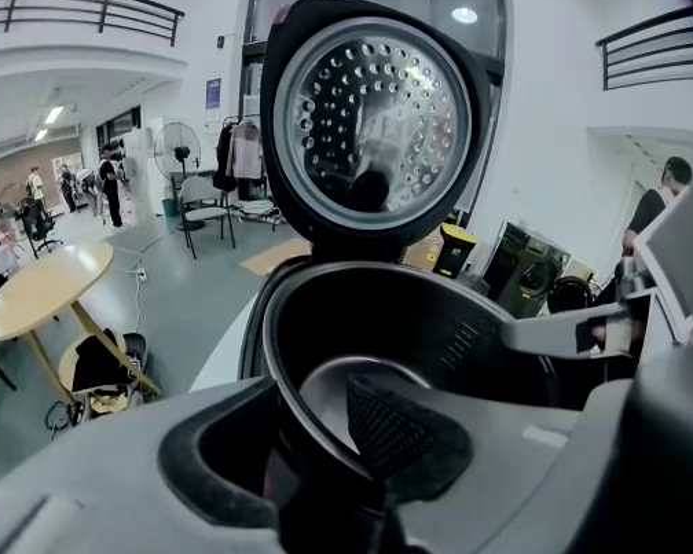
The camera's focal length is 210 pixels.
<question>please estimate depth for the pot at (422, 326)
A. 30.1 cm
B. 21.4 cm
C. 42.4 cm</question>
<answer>B</answer>
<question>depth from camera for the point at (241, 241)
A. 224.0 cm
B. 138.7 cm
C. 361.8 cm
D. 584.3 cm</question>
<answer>A</answer>
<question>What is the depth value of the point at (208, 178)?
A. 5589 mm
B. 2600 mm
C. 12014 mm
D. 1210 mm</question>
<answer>B</answer>
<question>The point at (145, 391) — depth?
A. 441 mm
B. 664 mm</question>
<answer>B</answer>
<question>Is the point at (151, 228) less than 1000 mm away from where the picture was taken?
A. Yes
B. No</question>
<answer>B</answer>
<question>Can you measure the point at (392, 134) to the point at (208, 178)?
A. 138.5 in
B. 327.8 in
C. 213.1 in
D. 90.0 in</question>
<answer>A</answer>
